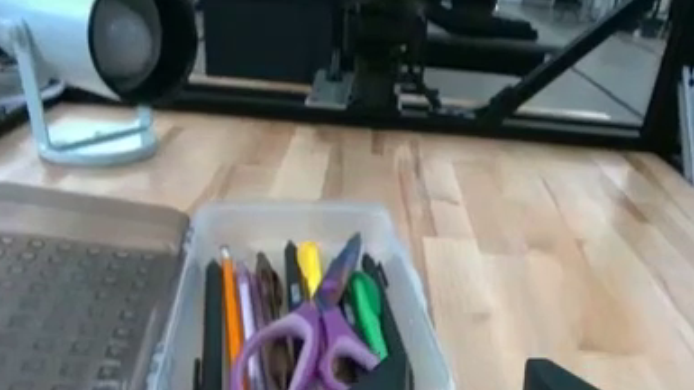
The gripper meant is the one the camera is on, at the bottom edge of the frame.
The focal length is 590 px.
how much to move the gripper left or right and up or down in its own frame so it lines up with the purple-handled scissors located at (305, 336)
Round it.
0.07 meters left / 0.08 meters down
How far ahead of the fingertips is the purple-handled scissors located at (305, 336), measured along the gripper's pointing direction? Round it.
Approximately 0.18 meters
